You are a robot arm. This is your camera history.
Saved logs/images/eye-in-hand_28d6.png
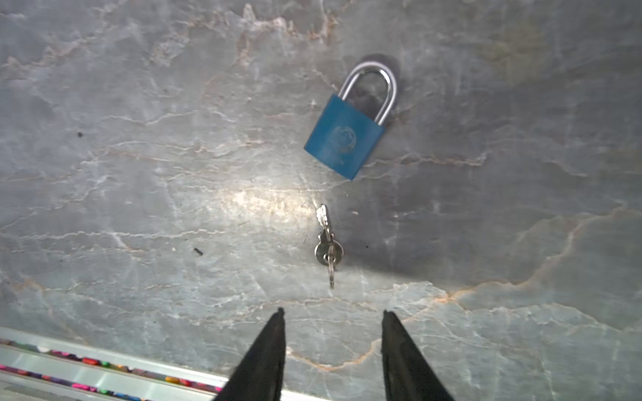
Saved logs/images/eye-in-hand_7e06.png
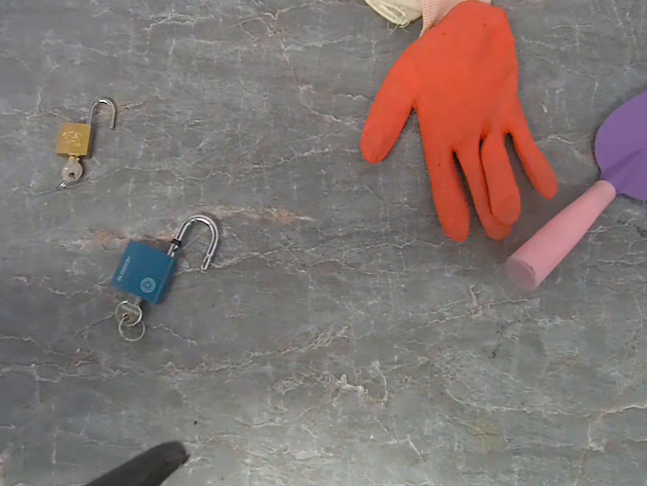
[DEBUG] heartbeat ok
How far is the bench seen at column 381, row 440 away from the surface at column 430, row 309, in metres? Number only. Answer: 0.093
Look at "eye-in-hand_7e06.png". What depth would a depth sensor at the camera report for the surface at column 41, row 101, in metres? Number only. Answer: 0.421
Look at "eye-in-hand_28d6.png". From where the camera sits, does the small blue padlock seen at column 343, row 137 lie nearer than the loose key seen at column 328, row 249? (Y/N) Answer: Y
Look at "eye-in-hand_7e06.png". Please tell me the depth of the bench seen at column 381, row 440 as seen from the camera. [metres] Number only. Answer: 0.350
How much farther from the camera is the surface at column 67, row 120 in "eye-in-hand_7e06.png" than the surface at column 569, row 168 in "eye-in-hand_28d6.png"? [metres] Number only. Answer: 0.322
